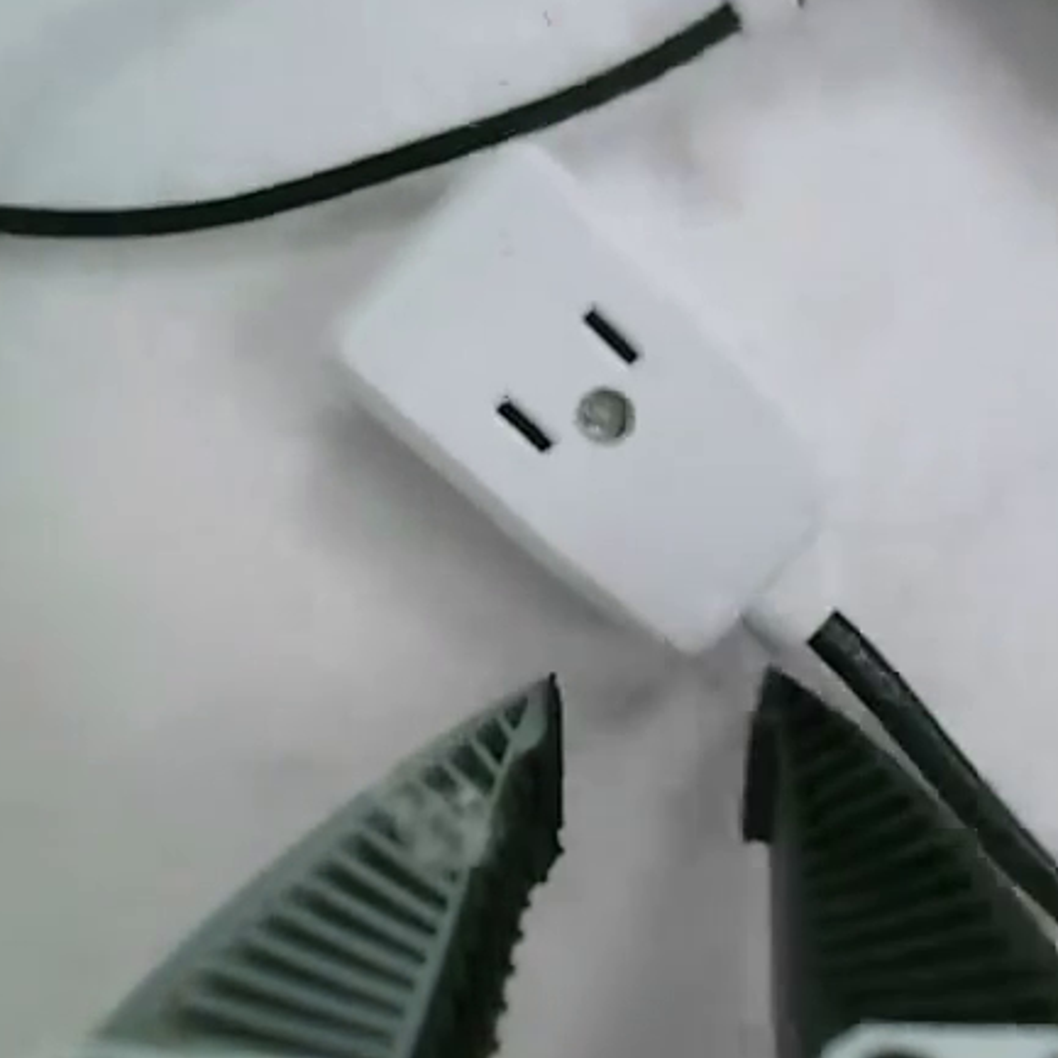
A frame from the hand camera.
breadth of the white plug @ (x=519, y=350): 29 millimeters
depth of the white plug @ (x=519, y=350): 110 millimeters
the white plug @ (x=519, y=350) end-to-end length: 50 millimeters
